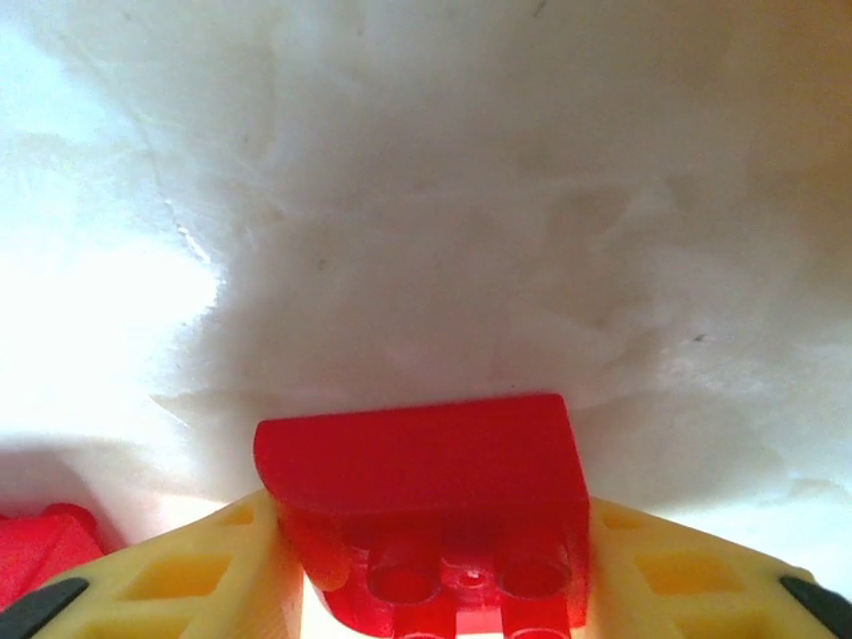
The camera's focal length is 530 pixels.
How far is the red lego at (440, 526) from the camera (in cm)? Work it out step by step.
Real span ≈ 4.3 cm
Edges: (292, 541), (589, 513)
Apparent span = √((589 − 292)² + (541 − 513)²) = 298 px
Distance = focal length × real span / apparent span = 530 × 4.3 / 298 = 7.6 cm
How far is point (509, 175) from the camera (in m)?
0.06
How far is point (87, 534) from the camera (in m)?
0.09
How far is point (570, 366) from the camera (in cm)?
7.7
